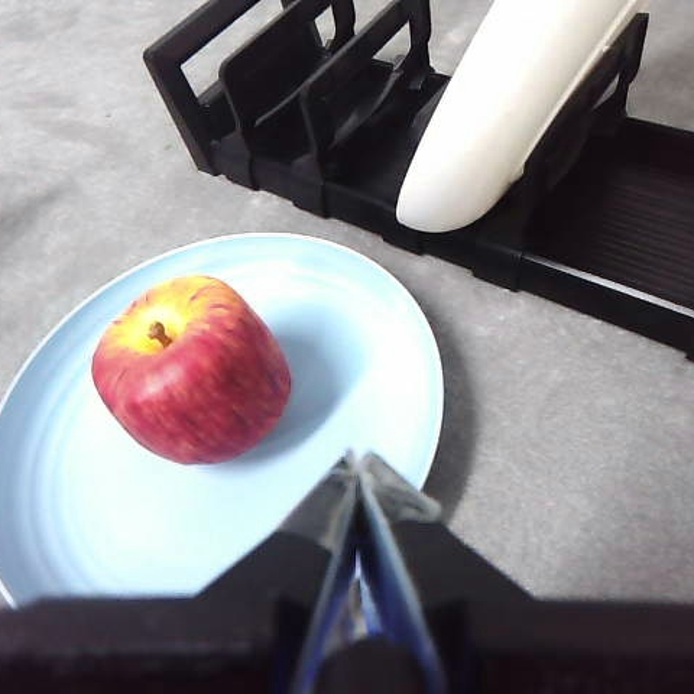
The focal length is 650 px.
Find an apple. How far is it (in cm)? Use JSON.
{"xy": [190, 367], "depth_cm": 23.1}
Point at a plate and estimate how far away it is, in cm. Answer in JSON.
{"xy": [83, 513], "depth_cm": 28.1}
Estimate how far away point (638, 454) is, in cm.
25.4
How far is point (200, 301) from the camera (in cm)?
24.6
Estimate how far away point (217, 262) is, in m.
0.336
